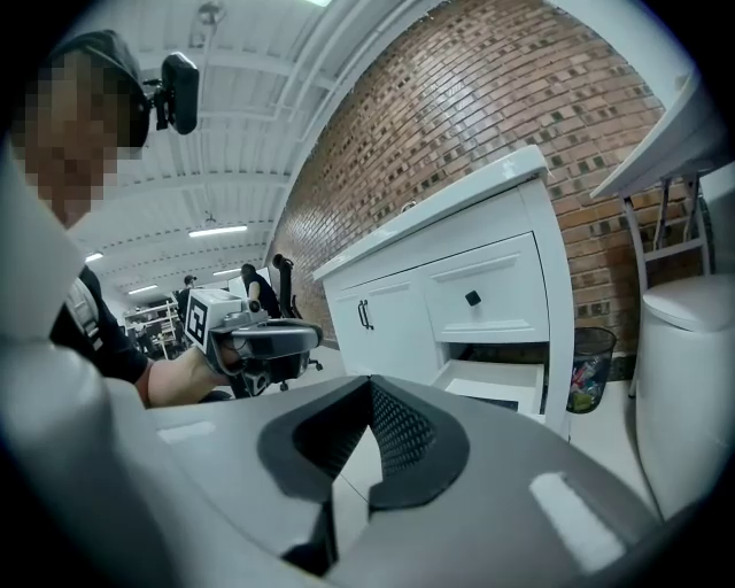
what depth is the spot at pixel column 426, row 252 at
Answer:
From the lens, the spot at pixel column 426, row 252 is about 443 millimeters away.
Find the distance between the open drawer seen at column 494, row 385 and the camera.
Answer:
Along the camera's viewing axis, the open drawer seen at column 494, row 385 is 364 millimeters out.
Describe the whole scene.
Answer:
A white cabinet with dark handles stands against a brick wall in a large room with a white ceiling, and its lower drawer is open. A person wearing a head-mounted device is on the left, holding a gripper device with a black and white marker on it. More people are in the background, and a mesh bin and a white bin are to the right of the cabinet.
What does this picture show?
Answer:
It shows a fisheye view past a gripper's jaws toward a white cabinet by a brick wall, with a person holding another device on the left.
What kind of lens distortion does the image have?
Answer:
Strong fisheye distortion with dark corners
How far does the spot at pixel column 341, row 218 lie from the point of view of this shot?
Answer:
The scene depth at the spot at pixel column 341, row 218 is 1541 millimeters.
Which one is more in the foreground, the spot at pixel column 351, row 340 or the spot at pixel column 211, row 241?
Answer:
Of the spot at pixel column 351, row 340 and the spot at pixel column 211, row 241, the lower depth value goes to the spot at pixel column 351, row 340.
